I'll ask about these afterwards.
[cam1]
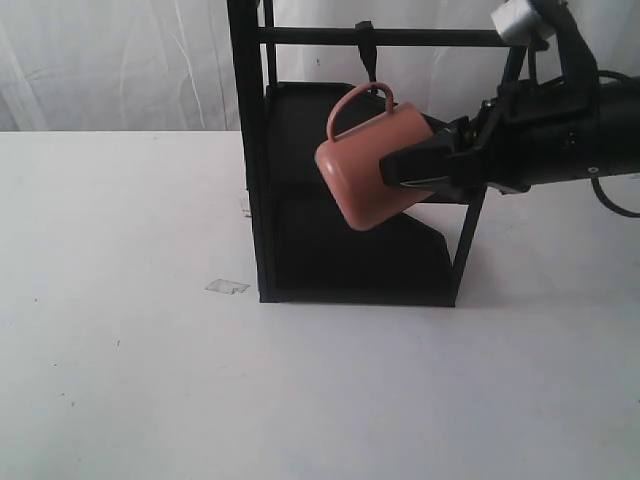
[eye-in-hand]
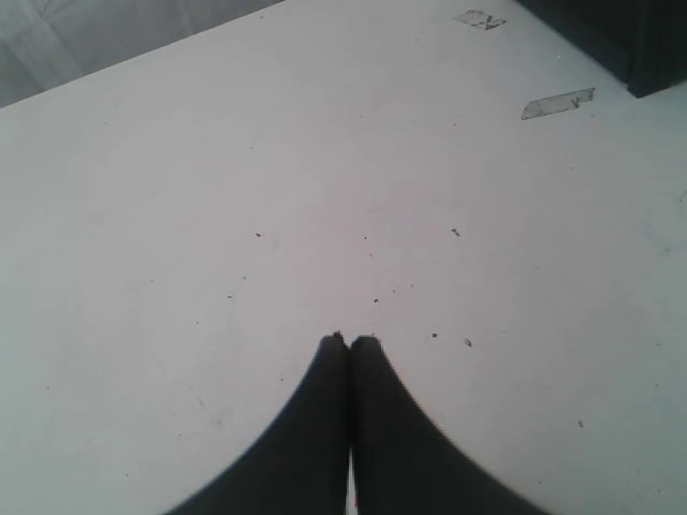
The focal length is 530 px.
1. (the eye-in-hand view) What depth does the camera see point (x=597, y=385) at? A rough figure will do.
about 0.22 m
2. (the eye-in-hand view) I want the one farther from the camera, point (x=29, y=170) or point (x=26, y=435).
point (x=29, y=170)
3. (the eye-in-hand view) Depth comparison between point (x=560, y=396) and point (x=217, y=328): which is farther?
point (x=217, y=328)
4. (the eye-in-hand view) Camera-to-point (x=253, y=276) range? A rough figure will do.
about 0.33 m
